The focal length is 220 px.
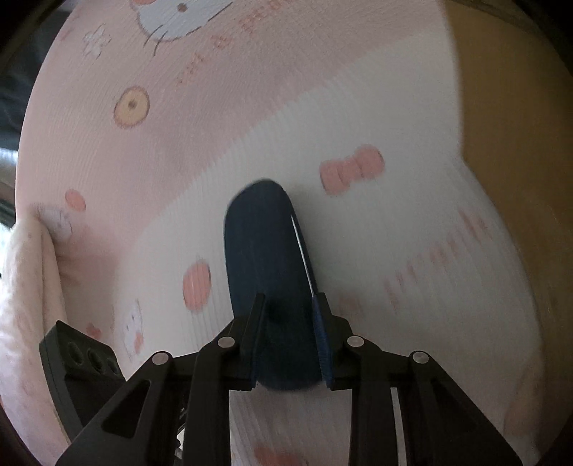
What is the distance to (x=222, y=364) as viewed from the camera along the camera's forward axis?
6.6cm

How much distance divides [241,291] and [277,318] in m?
0.030

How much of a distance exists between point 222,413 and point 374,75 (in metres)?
0.225

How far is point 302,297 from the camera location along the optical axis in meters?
0.118

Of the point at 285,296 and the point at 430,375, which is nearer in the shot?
the point at 430,375

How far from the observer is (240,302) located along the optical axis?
13.3 centimetres

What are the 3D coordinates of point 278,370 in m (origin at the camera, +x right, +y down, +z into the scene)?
(-0.005, 0.070, 0.107)

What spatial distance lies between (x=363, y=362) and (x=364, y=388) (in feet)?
0.038

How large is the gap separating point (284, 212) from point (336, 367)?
0.320 feet

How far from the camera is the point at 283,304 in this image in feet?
0.394

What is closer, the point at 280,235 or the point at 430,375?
the point at 430,375

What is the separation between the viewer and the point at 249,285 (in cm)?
13.3

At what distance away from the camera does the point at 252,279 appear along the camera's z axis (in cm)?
13.3

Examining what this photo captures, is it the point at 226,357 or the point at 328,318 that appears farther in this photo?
the point at 328,318

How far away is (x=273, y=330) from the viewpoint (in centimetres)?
11.8

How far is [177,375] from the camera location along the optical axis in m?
0.060

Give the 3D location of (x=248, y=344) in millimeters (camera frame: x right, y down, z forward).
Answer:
(-15, 39, 77)

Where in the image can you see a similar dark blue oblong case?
(263, 244)
